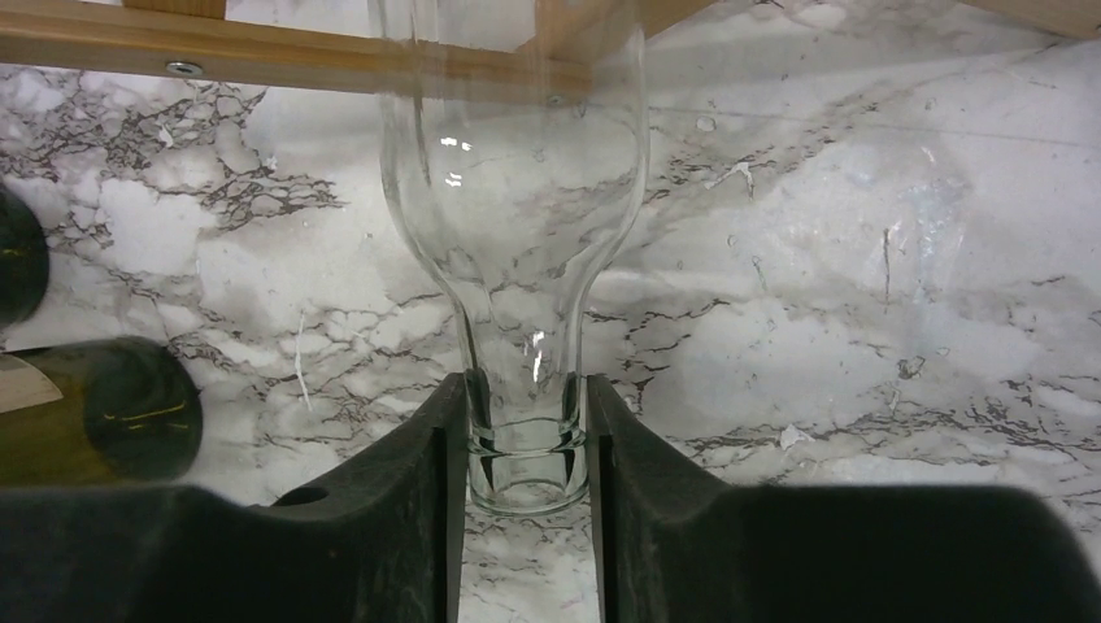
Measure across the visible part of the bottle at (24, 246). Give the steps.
Real size ≈ 5.5 cm
Edge pixels: (24, 203), (24, 318)
Size in pixels = 318 - 203 = 115 px
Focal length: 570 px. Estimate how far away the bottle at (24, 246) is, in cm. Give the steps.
Depth = focal length · real size / size in pixels = 570 · 5.5 / 115 = 27.3 cm
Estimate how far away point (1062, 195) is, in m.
0.164
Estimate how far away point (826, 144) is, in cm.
17.8
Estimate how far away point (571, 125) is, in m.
0.139
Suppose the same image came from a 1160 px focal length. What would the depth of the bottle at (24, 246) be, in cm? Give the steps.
Depth = focal length · real size / size in pixels = 1160 · 5.5 / 115 = 55.5 cm
